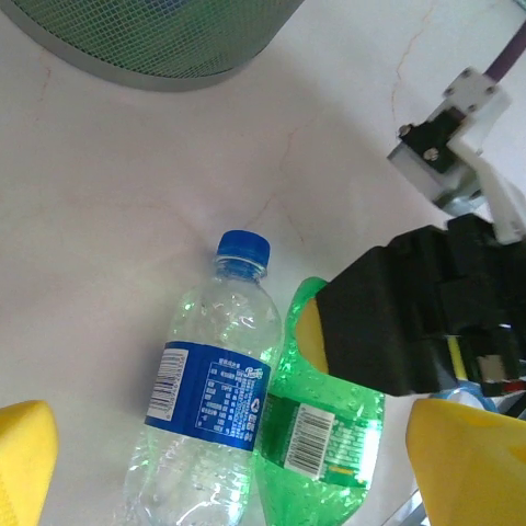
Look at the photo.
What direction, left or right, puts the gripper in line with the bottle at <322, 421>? right
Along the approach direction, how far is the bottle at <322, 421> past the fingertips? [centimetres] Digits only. 8.3
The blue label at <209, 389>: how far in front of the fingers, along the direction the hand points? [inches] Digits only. 3.2
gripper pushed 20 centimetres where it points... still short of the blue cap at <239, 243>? No.
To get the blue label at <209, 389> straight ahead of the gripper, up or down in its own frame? down
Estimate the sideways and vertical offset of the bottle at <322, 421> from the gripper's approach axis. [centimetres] right 4.5, down 8.5
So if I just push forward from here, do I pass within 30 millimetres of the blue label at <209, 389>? No.
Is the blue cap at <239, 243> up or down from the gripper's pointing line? down
